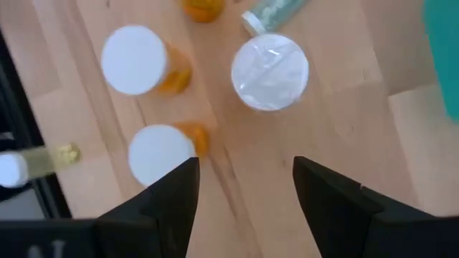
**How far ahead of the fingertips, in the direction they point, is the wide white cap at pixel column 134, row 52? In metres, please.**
Around 0.062 m forward.

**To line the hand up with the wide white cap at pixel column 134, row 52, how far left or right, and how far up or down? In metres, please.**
That's 0.072 m left and 0.049 m up.

